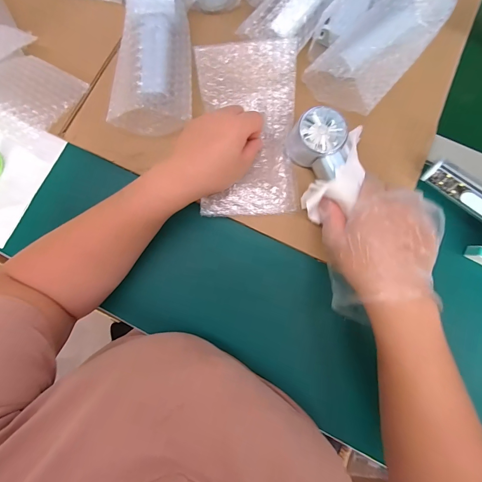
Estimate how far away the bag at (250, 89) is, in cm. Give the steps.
Edge pixels: (244, 41), (251, 215)
Physical size ~ 20.9 cm
Apparent size = sqrt((251 - 244)**2 + (215 - 41)**2) = 174 px
Focal length ~ 290 px
Depth = focal length * physical size / apparent size = 290 * 20.9 / 174 = 34.8 cm
